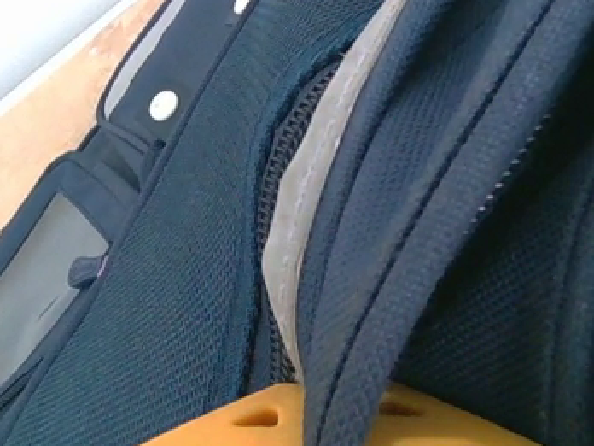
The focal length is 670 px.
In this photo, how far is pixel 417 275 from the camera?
0.219ft

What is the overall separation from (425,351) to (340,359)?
0.019m

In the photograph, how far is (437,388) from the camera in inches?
3.28

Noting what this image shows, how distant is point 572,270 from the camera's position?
0.243 feet

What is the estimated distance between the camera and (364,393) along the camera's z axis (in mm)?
67

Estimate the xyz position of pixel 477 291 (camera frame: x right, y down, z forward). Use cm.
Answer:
(2.2, 0.8, 8.1)

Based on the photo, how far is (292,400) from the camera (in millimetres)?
85

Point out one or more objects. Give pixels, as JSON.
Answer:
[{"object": "backpack", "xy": [171, 274]}]

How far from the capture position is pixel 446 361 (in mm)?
83

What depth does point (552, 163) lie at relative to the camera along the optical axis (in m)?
0.075

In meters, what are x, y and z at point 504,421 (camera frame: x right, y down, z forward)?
(0.024, 0.023, 0.079)

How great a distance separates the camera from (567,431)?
0.237 feet

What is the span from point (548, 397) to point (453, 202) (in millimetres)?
26

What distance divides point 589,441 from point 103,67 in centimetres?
43.1
